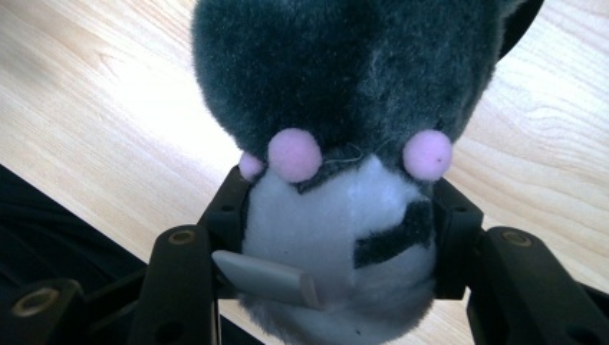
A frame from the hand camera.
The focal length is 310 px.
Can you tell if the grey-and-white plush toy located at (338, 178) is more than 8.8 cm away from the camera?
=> nope
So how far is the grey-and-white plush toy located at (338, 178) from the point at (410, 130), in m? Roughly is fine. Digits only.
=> 0.02
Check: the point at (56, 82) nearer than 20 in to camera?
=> yep
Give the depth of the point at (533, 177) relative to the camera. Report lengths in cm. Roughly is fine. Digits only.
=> 23
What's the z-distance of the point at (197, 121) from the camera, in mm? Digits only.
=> 251
